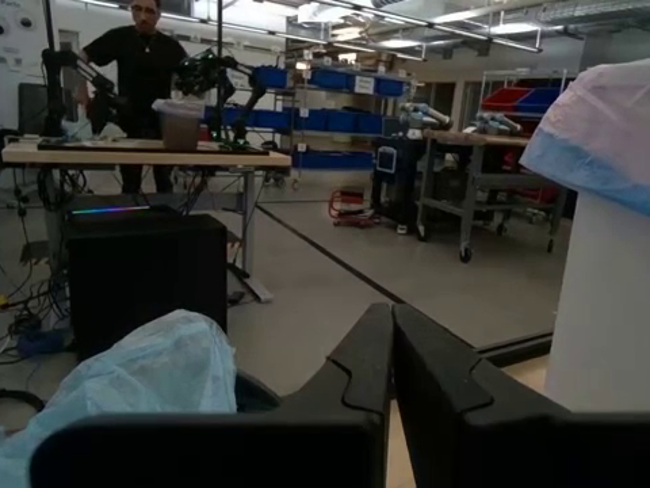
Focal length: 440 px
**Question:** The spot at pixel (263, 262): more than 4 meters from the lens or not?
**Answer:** Nope

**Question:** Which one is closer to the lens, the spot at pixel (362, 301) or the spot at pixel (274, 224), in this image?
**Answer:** spot at pixel (362, 301)

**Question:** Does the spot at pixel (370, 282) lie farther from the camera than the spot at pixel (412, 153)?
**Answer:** Nope

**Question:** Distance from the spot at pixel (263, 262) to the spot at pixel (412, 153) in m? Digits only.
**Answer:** 1.6

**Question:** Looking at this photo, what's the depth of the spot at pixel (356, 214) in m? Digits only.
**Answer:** 4.3

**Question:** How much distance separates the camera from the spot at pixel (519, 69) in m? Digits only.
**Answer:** 4.9

